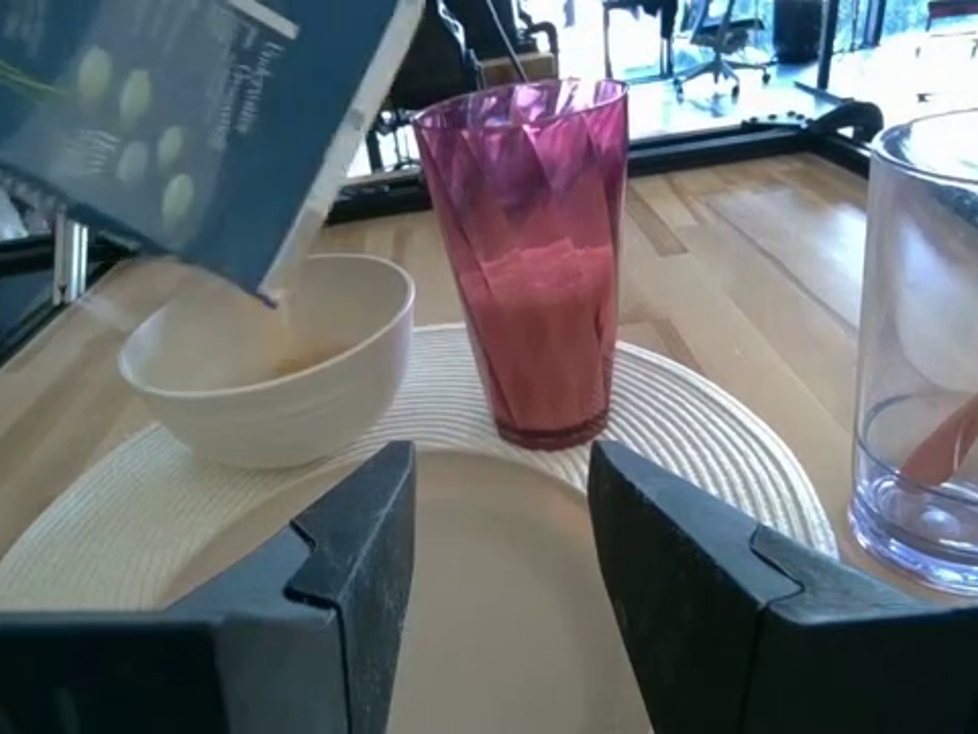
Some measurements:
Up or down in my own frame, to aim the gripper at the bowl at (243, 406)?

down

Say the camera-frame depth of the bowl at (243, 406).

28.0 centimetres

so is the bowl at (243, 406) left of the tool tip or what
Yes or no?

yes

